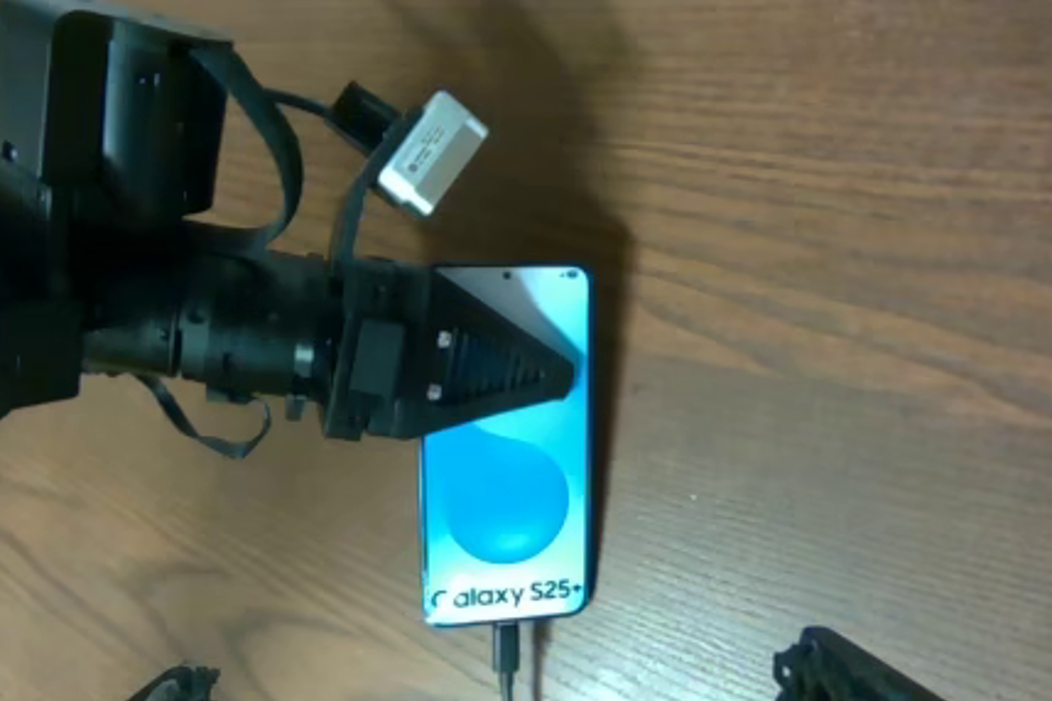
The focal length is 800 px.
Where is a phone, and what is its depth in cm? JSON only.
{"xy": [506, 464], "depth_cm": 35.1}
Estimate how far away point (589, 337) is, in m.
0.352
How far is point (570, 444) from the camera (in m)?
0.354
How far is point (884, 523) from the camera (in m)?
0.306
